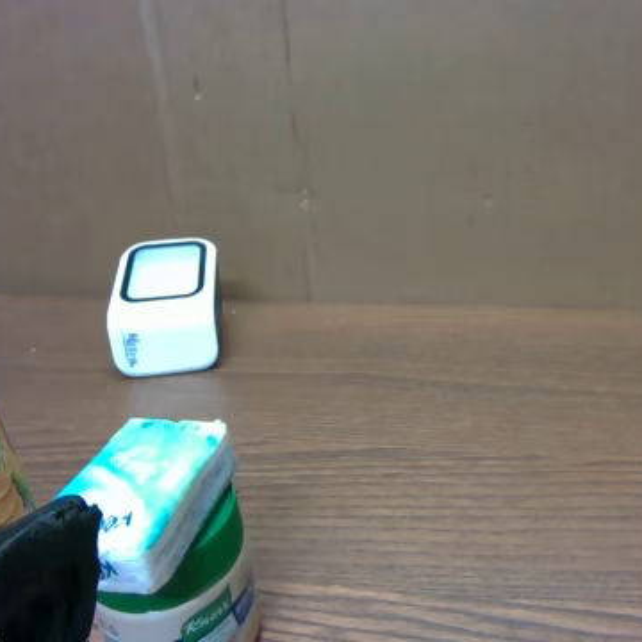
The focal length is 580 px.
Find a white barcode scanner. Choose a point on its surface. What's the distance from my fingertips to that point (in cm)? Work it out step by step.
Where the fingertips would meet: at (400, 530), depth: about 9.5 cm
White barcode scanner: at (163, 318), depth: about 49.1 cm
Forward = object depth - fingertip depth = 49.1 - 9.5 = 39.6 cm
Right of the fingertips: about -20.3 cm
Down from the fingertips: about -3.5 cm
Straight-line distance = sqrt(forward^2 + right^2 + down^2) = sqrt(39.6^2 + (-20.3)^2 + (-3.5)^2) = 44.6 cm
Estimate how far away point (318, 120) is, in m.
0.570
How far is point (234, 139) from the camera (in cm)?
58.9
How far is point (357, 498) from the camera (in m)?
0.365
